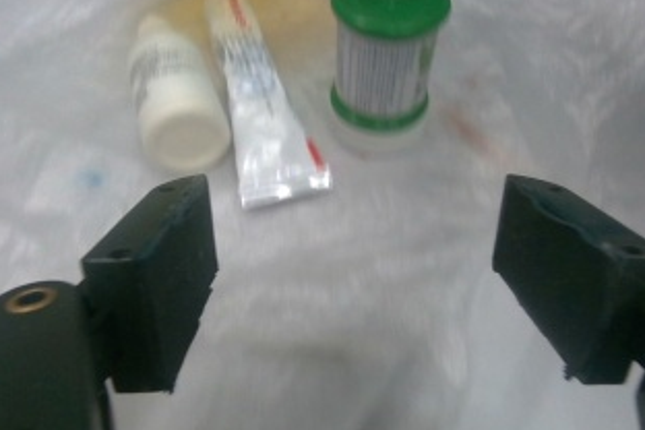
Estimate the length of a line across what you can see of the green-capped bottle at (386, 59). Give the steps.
Physical size ≈ 3.3 cm
Edges: (338, 59), (433, 59)
Size in the image = 433 − 338 = 95 px
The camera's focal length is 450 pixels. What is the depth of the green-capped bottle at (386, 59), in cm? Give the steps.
Distance = focal length × physical size / size in the image = 450 × 3.3 / 95 = 15.6 cm
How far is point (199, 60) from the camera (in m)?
0.184
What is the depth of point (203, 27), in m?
0.224
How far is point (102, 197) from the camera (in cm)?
16.3
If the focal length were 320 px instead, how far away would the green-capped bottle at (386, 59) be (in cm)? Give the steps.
Distance = focal length × physical size / size in the image = 320 × 3.3 / 95 = 11.1 cm
